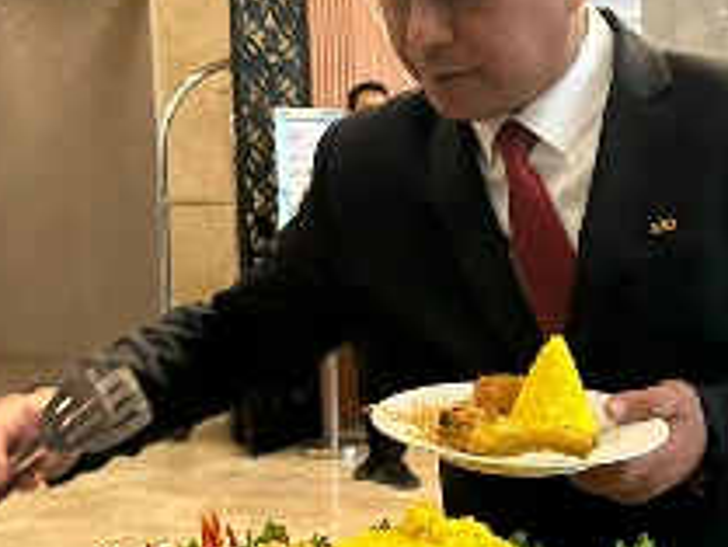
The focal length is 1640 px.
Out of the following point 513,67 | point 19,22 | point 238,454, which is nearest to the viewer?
point 513,67

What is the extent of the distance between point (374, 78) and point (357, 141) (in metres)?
7.71

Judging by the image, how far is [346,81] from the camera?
360 inches

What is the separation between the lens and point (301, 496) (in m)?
6.98

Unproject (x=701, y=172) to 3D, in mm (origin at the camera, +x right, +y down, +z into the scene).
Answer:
(321, -98, 1545)

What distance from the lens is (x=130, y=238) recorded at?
13.5m

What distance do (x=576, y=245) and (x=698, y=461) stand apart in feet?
1.20

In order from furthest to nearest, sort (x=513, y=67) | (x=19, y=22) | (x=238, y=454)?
1. (x=19, y=22)
2. (x=238, y=454)
3. (x=513, y=67)

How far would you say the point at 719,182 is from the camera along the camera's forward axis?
1545 mm

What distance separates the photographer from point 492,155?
5.25 ft

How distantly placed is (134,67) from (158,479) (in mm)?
6155

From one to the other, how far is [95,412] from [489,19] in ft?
1.51

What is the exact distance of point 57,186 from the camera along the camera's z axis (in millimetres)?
13678

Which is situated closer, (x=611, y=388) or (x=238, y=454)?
(x=611, y=388)

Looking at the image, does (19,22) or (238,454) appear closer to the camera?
(238,454)

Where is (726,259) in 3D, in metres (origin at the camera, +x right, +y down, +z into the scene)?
(0.34, -0.01, 1.54)

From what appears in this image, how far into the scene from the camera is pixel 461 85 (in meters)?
1.37

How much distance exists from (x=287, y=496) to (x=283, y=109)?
1935 millimetres

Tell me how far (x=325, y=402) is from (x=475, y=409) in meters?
7.02

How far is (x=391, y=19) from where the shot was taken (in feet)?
4.51

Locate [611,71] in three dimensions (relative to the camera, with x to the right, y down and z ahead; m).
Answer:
(0.24, -0.20, 1.59)

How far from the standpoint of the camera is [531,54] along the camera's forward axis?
4.49ft
